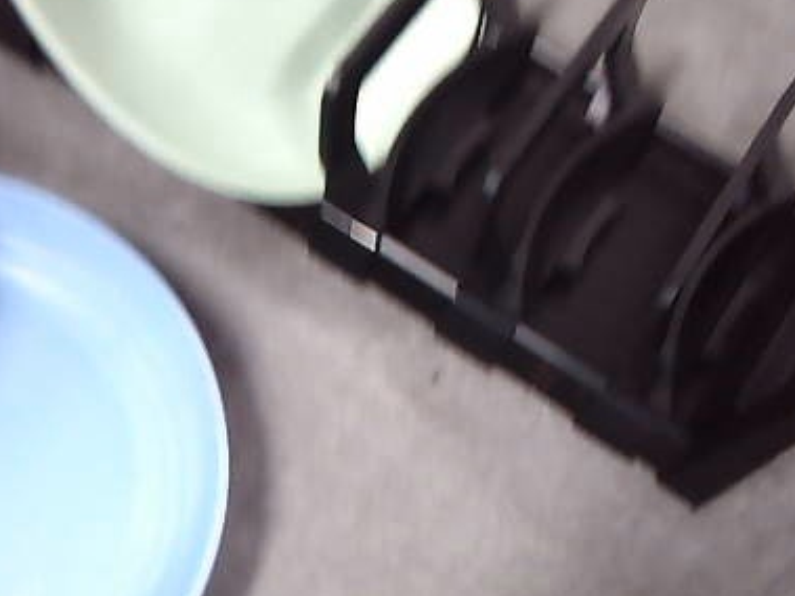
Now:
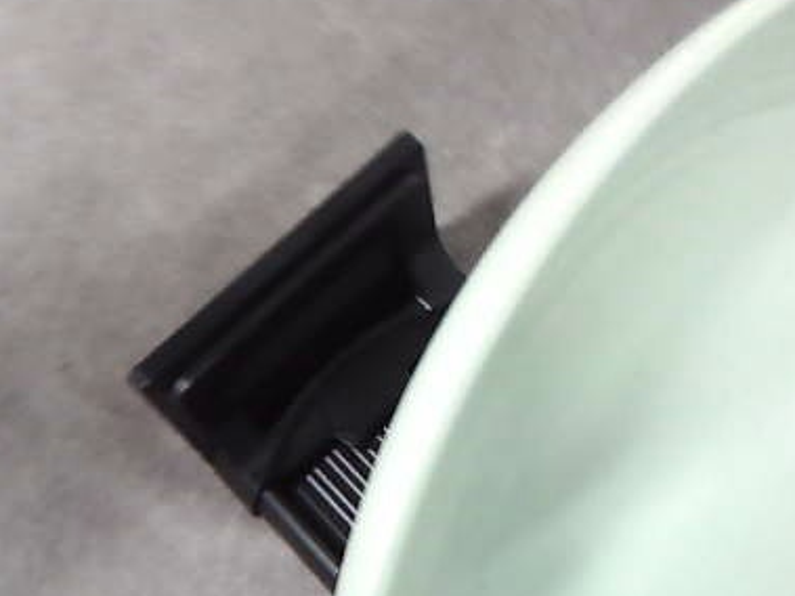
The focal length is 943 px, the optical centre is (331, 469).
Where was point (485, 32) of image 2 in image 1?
out of view
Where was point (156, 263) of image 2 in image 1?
out of view
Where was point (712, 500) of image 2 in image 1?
out of view
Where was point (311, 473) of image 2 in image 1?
out of view
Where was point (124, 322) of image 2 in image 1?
out of view
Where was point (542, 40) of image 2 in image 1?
out of view
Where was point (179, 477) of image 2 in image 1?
out of view
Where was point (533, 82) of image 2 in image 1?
out of view
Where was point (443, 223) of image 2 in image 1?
out of view
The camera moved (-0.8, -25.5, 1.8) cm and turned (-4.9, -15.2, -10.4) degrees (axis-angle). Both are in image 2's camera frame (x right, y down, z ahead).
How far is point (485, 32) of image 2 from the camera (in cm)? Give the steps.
In image 1: out of view, so can't triangulate
Depth by eye ~ 38.4 cm
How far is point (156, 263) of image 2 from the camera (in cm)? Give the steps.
In image 1: out of view, so can't triangulate
Depth by eye ~ 37.9 cm
